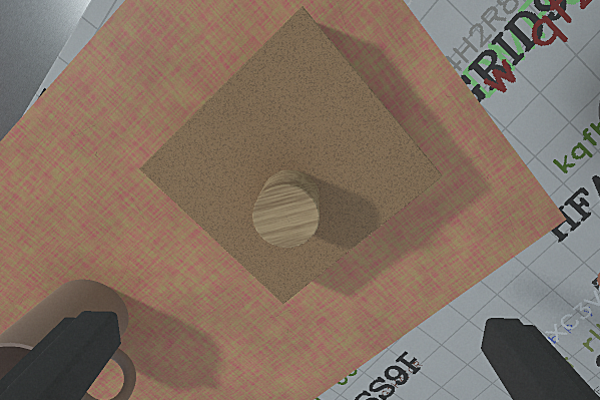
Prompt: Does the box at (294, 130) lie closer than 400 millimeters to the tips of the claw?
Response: Yes.

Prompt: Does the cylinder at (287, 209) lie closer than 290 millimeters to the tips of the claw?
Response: Yes.

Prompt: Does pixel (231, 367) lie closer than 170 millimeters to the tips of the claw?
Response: No.

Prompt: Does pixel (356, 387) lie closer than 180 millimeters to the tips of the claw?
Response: No.

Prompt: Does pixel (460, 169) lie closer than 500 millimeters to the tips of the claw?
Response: Yes.

